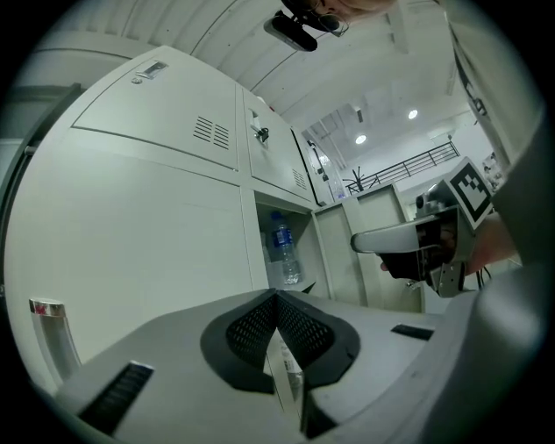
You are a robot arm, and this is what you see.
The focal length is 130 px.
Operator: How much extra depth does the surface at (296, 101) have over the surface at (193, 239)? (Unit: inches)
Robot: 43.5 inches
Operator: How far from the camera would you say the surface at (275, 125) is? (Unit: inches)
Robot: 17.0 inches
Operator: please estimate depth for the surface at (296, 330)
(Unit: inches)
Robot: 2.6 inches
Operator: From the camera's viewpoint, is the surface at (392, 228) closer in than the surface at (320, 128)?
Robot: yes
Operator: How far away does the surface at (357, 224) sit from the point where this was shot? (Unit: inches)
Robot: 13.1 inches
